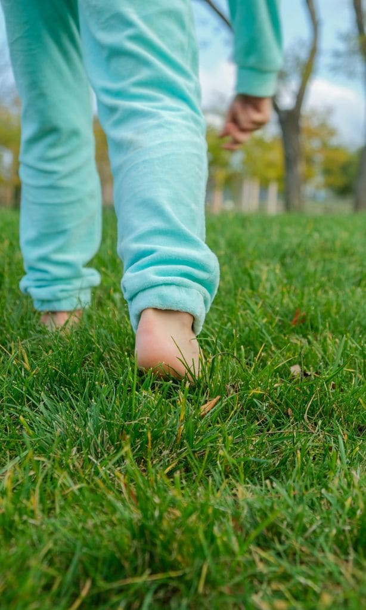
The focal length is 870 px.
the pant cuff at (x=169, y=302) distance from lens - 975 mm
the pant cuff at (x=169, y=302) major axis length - 85 mm
